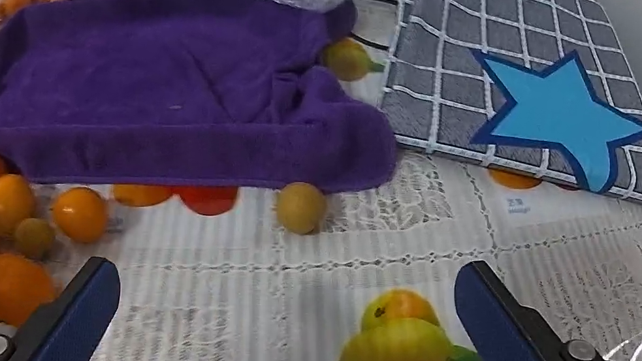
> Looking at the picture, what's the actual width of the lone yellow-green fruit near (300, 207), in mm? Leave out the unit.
27
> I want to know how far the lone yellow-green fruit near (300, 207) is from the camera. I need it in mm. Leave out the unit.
209
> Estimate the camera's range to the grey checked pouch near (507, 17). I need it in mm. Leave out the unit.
323
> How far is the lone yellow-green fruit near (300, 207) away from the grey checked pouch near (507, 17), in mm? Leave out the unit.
277
